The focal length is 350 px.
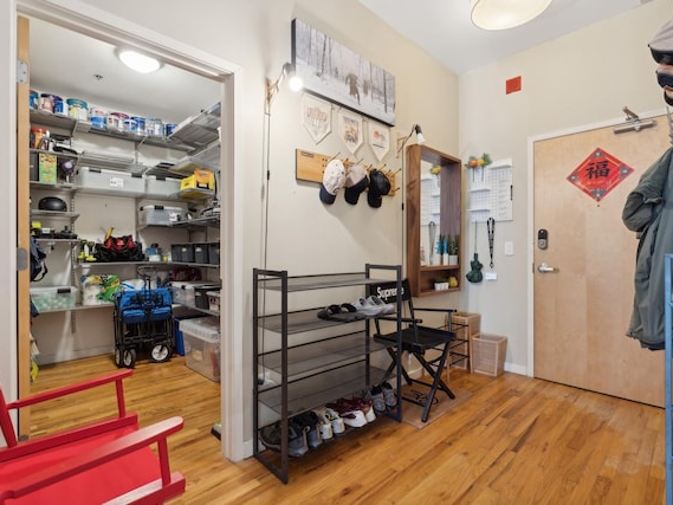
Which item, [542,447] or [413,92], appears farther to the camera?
[413,92]

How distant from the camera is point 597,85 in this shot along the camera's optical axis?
291 cm

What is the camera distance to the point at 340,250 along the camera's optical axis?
249 cm

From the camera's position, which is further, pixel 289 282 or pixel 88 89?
pixel 88 89

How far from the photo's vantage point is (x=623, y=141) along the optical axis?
280cm

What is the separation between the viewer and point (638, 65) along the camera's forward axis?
8.97 feet

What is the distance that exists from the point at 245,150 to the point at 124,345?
2612 millimetres

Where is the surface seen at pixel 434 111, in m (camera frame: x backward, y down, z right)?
(-3.37, -1.34, 0.93)

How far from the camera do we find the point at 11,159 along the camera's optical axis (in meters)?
1.26

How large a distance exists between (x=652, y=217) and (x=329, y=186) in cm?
158

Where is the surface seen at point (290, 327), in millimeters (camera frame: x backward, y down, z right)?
(-1997, 425, -265)

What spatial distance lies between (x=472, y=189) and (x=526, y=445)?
2.35m

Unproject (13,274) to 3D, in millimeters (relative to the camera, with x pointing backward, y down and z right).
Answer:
(-1288, 84, -1217)

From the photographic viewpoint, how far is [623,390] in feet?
9.13

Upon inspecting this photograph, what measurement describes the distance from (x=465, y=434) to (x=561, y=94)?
289cm

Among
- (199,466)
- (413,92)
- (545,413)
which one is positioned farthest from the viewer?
(413,92)

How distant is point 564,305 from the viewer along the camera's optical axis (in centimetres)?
307

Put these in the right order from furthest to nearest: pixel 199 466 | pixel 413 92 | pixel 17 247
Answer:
pixel 413 92, pixel 199 466, pixel 17 247

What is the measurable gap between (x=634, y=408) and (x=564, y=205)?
5.31 feet

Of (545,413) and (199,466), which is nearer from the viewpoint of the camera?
(199,466)

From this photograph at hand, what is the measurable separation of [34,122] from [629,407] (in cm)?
578

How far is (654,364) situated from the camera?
2.64m

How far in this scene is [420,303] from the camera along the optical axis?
3.21 m
